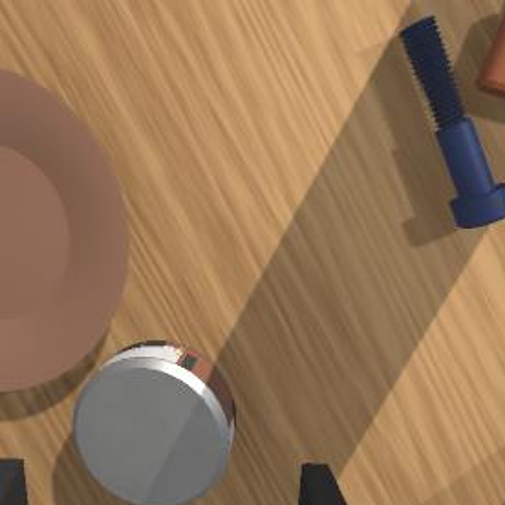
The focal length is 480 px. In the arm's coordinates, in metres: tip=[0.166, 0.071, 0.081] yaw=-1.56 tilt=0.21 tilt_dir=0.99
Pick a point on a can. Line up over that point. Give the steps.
Can: pixel (156, 425)
Where the gripper would land: (216, 362)
Offset right in the picture ≈ -0.025 m
Offset up in the picture ≈ -0.022 m
Picture right, in the arm's axes = (cos(yaw), sin(yaw)) = (cos(-1.56), sin(-1.56)) = (0.011, -1.000)
Picture up, in the arm's axes = (-sin(yaw), cos(yaw)) = (1.000, 0.011)
Move = offset right * picture right + offset up * picture up = -0.025 * (0.011, -1.000) + (-0.022) * (1.000, 0.011) = (-0.022, 0.025) m
Target = tip + move = (0.166, 0.071) + (-0.022, 0.025) = (0.144, 0.096) m
Length of the move = sqrt((-0.022)^2 + 0.025^2) = 0.033 m
Lined up before the move (within 0.02 m)? 0.033 >= 0.02, so no
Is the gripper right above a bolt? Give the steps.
Bolt: pixel (456, 132)
Where the gripper would land: (216, 362)
Offset right in the picture ≈ 0.107 m
Offset up in the picture ≈ 0.122 m
Picture right, in the arm's axes = (cos(yaw), sin(yaw)) = (cos(-1.56), sin(-1.56)) = (0.011, -1.000)
Picture up, in the arm's axes = (-sin(yaw), cos(yaw)) = (1.000, 0.011)
Move = offset right * picture right + offset up * picture up = 0.107 * (0.011, -1.000) + 0.122 * (1.000, 0.011) = (0.123, -0.106) m
Target = tip + move = (0.166, 0.071) + (0.123, -0.106) = (0.289, -0.035) m
Length of the move = sqrt(0.123^2 + (-0.106)^2) = 0.162 m
Lined up (within 0.02 m)? 0.162 >= 0.02, so no
